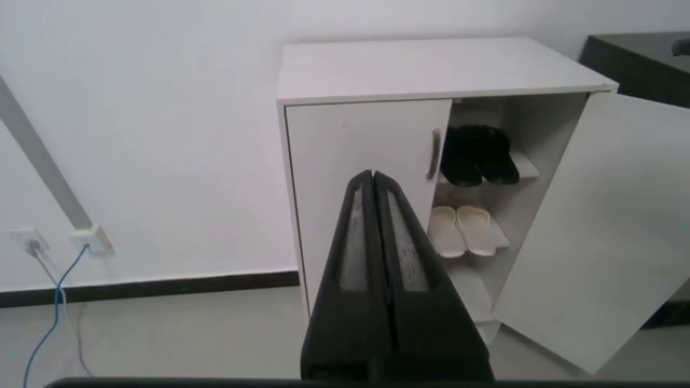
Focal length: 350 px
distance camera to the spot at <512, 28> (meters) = 0.694
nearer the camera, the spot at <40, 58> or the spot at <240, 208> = spot at <40, 58>
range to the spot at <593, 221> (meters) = 0.613
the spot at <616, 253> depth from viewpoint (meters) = 0.619
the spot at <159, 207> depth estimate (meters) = 0.874
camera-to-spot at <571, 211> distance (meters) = 0.627
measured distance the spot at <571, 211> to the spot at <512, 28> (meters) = 0.370
